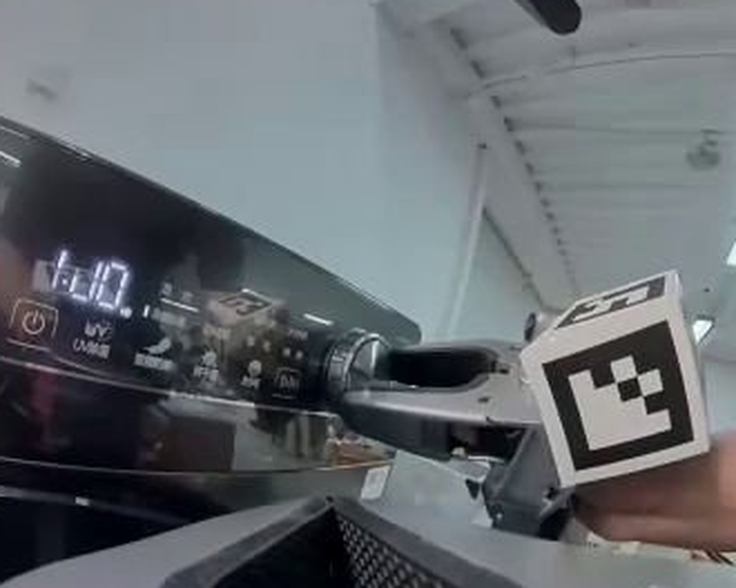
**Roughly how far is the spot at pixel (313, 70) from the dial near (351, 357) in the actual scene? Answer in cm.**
131 cm

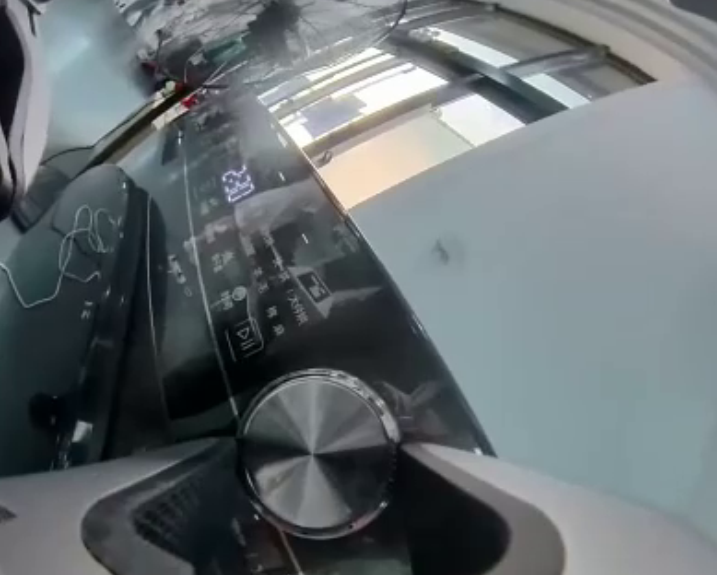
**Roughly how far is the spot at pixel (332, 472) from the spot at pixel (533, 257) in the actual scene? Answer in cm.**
110 cm

